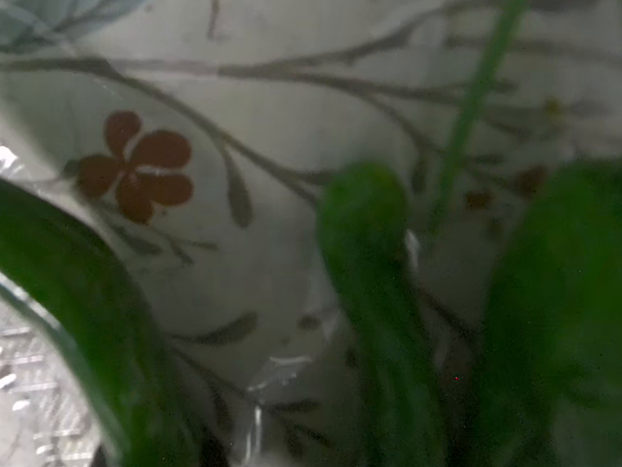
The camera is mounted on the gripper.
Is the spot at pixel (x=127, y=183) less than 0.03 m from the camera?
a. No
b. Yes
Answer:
a. No
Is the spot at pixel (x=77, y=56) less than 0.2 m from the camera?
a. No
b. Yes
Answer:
b. Yes
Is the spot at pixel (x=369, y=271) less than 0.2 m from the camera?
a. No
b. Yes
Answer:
b. Yes
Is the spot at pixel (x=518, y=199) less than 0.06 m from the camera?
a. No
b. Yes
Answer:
a. No
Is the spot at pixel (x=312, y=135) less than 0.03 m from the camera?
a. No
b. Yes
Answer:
a. No
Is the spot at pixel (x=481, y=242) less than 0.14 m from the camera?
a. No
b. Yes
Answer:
b. Yes
